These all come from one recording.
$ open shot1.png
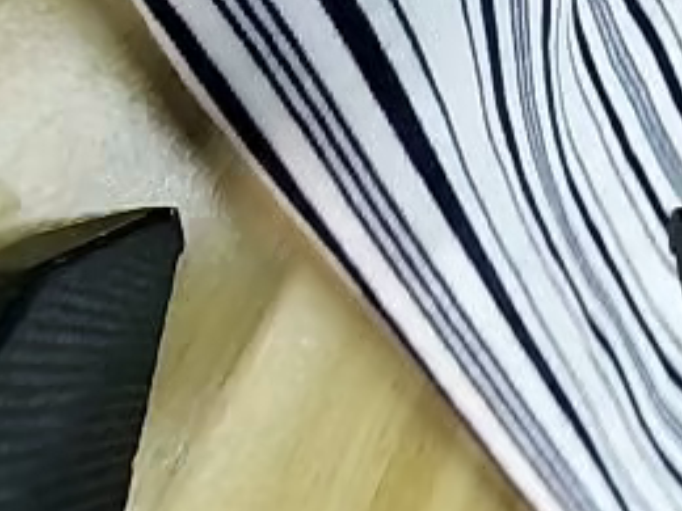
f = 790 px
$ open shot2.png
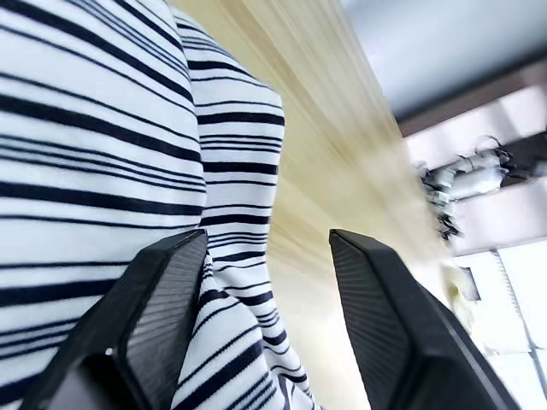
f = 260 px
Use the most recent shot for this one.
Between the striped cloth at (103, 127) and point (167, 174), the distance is 0.024 meters.
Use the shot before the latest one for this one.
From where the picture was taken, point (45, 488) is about 0.080 meters away.
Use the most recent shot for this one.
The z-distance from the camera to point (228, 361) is 0.083 meters.
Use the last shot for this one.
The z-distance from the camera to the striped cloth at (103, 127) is 0.080 meters.
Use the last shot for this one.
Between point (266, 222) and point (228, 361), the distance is 0.068 meters.
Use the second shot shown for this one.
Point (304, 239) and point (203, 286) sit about 0.100 meters from each other.
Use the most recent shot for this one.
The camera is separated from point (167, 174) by 0.097 meters.
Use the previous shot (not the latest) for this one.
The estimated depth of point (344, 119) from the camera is 0.113 meters.
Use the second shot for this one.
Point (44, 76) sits 0.070 meters from the camera.
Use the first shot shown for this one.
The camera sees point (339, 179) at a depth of 0.116 meters.
